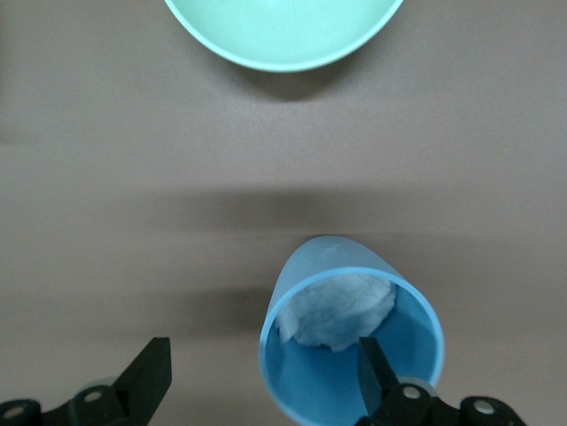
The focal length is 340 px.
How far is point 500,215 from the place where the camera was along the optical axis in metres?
0.241

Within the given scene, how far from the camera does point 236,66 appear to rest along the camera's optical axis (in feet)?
0.734

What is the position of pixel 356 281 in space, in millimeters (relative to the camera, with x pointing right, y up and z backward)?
(40, -37, -197)

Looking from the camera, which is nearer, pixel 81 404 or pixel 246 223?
pixel 81 404

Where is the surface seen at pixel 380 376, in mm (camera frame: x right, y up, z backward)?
(33, -55, -118)

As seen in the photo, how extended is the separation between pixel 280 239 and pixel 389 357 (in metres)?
0.104

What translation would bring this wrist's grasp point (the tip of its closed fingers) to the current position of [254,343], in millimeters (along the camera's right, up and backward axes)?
(-14, -33, -96)

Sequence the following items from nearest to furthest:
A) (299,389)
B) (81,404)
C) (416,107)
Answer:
1. (81,404)
2. (299,389)
3. (416,107)

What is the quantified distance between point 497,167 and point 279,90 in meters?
0.158

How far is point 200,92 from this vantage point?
0.227 metres

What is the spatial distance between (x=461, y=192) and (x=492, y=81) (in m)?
0.075

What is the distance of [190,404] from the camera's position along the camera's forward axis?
27.0cm

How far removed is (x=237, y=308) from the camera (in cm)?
25.5

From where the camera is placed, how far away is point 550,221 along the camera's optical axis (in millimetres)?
242

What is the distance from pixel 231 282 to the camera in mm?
251

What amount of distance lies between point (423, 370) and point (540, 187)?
16.6cm

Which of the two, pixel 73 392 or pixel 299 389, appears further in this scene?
pixel 73 392

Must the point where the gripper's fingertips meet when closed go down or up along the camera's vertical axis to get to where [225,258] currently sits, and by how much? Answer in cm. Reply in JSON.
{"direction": "up", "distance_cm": 3.2}

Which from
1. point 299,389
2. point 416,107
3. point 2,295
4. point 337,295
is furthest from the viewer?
point 2,295

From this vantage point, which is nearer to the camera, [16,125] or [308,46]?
[308,46]

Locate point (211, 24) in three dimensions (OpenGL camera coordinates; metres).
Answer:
(-0.043, 0.111, -0.197)

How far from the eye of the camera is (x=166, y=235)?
24.5 centimetres

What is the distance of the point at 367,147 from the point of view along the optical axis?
233 millimetres

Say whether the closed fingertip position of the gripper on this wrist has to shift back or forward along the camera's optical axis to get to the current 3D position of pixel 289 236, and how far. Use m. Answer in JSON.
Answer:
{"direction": "forward", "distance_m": 0.080}

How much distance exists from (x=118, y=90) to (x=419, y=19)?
20.2 centimetres

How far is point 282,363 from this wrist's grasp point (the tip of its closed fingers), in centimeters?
2.0

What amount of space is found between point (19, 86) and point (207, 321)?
0.205 metres
